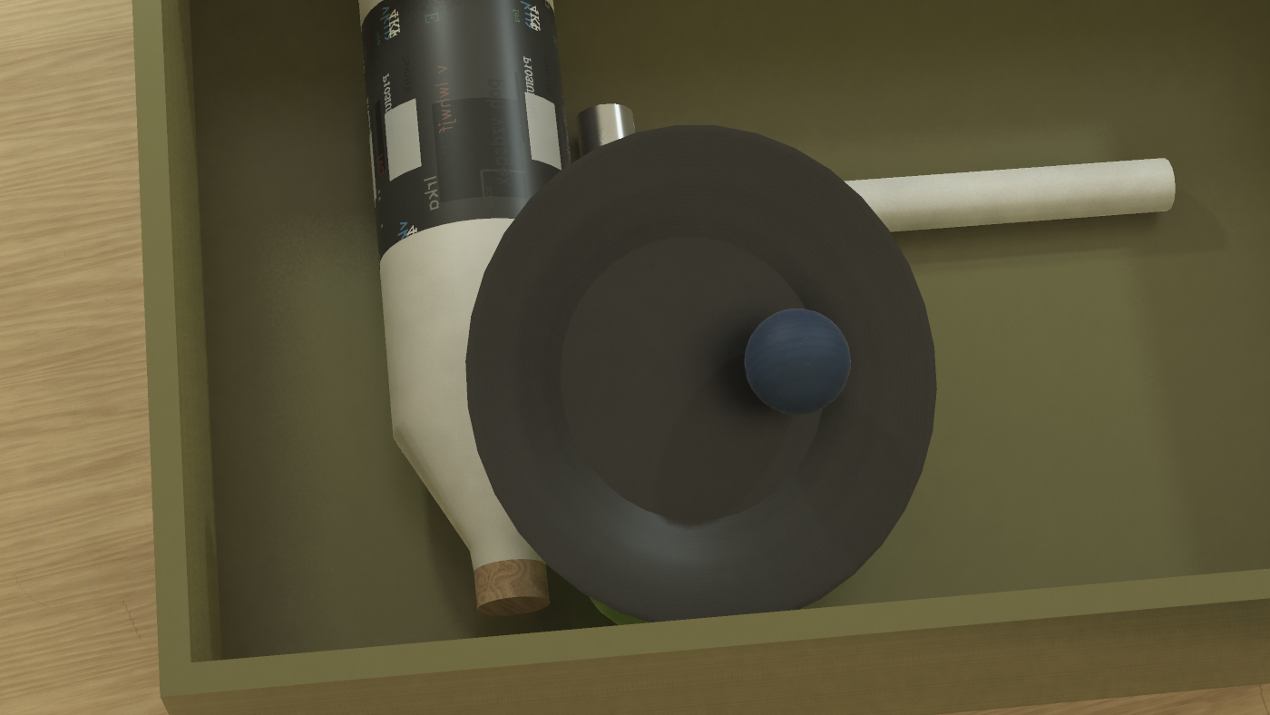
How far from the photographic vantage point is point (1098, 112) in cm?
110.5

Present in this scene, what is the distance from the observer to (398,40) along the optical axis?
3.272 feet

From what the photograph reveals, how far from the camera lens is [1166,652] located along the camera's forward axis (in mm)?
924

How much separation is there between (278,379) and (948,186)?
0.318 meters

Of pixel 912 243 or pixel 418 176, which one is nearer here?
pixel 418 176

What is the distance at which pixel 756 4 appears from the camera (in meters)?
1.108

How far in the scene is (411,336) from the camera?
955 millimetres

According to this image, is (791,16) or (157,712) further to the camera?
(791,16)

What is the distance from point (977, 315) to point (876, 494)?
0.154 metres

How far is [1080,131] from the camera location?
3.610 ft

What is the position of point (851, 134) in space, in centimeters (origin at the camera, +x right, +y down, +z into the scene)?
(10.3, -10.6, 108.8)

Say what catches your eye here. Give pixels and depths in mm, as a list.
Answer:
- bottle [444,226]: 960 mm
- plate [664,392]: 925 mm

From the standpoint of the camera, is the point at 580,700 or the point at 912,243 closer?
the point at 580,700

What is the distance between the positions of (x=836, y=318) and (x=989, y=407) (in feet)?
0.424

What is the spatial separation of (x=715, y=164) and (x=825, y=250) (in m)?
0.060

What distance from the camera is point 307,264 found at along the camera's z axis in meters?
1.040

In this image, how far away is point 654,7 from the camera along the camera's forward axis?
3.618 feet

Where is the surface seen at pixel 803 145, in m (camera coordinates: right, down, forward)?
(0.080, -0.100, 1.084)
